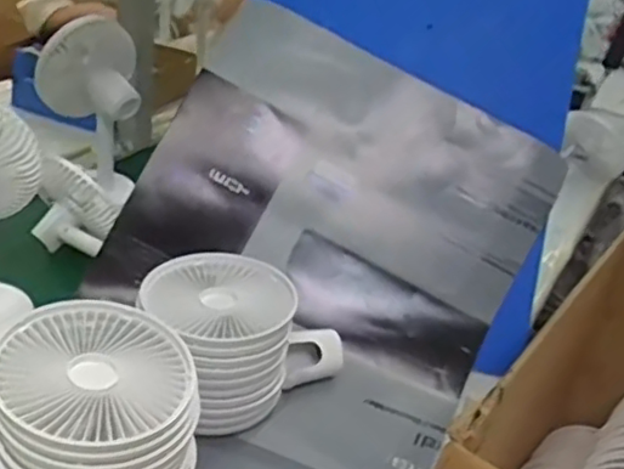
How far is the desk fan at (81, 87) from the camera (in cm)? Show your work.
Endpoints: (39, 52), (132, 190)
Actual span ≈ 21.1 cm
Span in the image = √((132 - 39)² + (190 - 52)²) = 166 px
Focal length ≈ 740 px
Depth = focal length × actual span / span in the image = 740 × 21.1 / 166 = 94.1 cm
